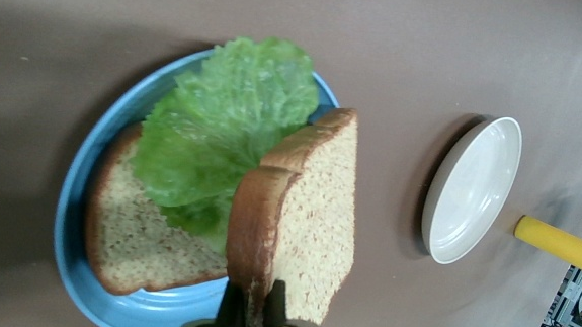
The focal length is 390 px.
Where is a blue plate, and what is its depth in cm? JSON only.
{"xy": [156, 314], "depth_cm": 25.7}
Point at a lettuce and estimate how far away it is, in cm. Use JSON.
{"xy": [228, 111], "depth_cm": 18.3}
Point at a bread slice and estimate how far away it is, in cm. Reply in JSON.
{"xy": [291, 235], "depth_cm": 15.2}
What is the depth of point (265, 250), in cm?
13.7
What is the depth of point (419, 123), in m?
0.400
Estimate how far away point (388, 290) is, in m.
0.494
